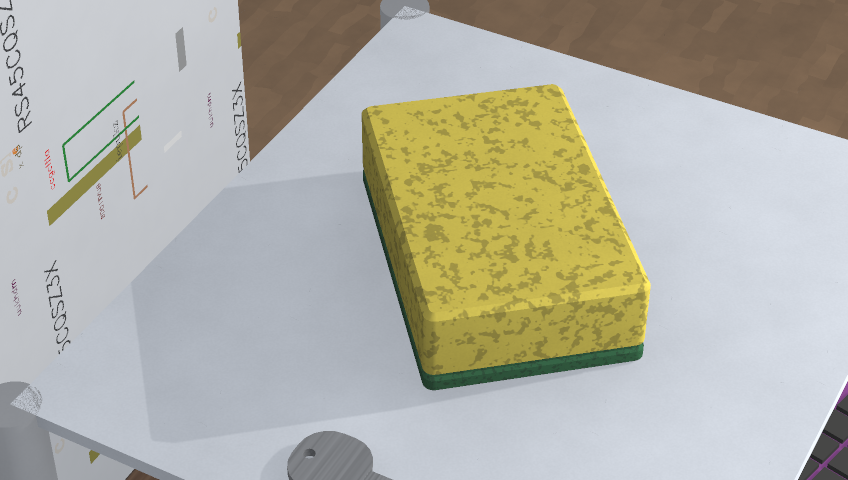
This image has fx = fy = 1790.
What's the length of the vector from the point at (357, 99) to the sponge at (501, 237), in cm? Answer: In the real scene, the point at (357, 99) and the sponge at (501, 237) are separated by 13.5 centimeters, point to point.
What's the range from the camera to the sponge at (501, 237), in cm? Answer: The sponge at (501, 237) sits 58.0 centimeters from the camera.
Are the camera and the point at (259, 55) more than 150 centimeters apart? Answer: Yes
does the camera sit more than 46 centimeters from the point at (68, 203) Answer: Yes
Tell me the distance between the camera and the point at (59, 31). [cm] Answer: The point at (59, 31) is at a depth of 94.9 centimeters.
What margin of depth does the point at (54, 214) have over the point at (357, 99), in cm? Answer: Compared with the point at (357, 99), the point at (54, 214) is farther from the lens by 30.7 centimeters.
